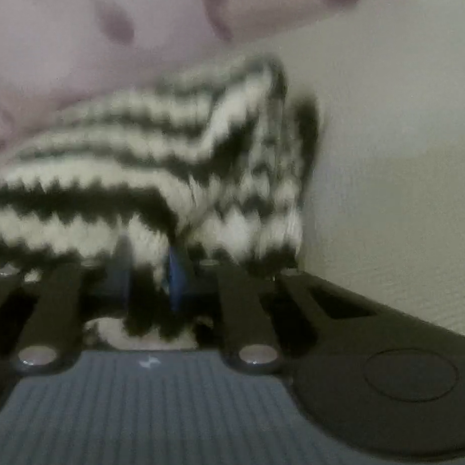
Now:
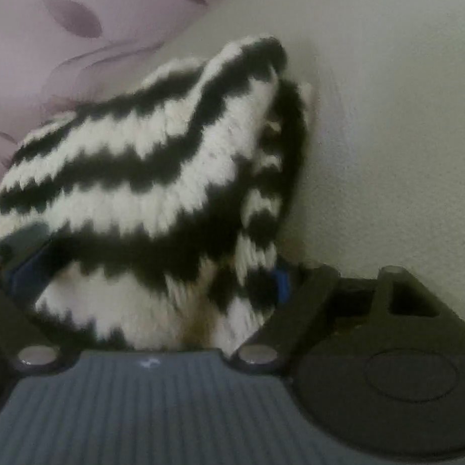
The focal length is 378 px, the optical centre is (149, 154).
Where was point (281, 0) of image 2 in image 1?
[306, 49]
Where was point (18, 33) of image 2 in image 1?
[56, 20]
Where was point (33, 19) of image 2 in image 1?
[76, 11]
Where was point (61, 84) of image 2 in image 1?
[78, 78]
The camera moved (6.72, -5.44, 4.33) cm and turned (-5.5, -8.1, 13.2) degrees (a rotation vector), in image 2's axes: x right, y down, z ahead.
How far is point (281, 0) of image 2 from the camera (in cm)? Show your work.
Same point in image 1: (306, 49)
Lens distortion: too large to triangulate
Estimated depth ≈ 26.2 cm
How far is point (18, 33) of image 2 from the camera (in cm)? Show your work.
Same point in image 1: (56, 20)
Lens distortion: too large to triangulate
Estimated depth ≈ 47.9 cm
